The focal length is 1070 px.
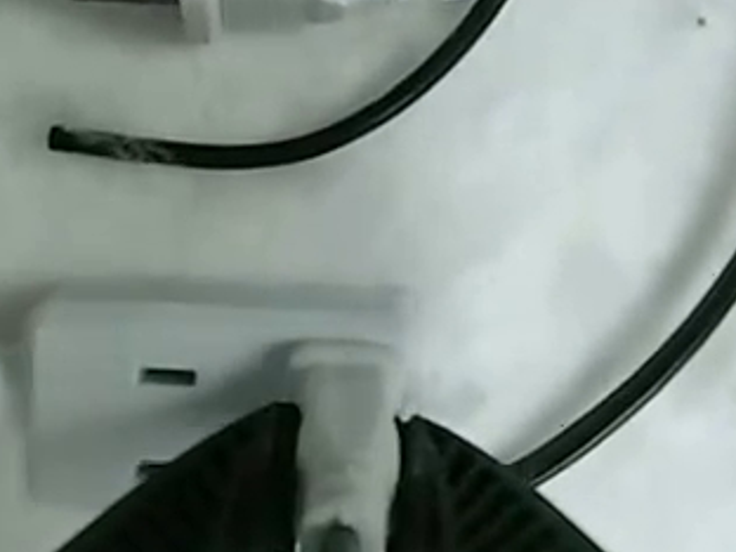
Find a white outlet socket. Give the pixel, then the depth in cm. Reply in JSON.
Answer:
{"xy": [175, 388], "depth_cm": 14.2}

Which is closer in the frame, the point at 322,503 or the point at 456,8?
the point at 322,503

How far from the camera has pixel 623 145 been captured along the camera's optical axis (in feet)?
0.49

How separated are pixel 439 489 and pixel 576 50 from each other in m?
0.06

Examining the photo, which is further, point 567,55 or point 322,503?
point 567,55

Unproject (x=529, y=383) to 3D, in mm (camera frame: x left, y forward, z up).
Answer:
(-23, 152, -15)

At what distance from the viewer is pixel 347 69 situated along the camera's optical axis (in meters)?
0.15

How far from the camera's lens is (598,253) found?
15.0cm

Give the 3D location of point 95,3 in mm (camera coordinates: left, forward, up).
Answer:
(36, 144, 36)

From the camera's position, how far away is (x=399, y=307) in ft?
0.49

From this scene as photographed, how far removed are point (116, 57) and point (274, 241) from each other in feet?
0.11

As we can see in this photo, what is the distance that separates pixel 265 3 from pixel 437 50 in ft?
0.08

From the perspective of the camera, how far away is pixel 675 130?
14.8 cm

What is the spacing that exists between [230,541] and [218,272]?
0.153ft

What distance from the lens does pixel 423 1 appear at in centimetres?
14.5

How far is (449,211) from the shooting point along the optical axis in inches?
5.86

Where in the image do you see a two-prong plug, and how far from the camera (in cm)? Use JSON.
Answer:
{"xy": [333, 432], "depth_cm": 12.7}

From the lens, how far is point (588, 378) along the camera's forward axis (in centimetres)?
15.2
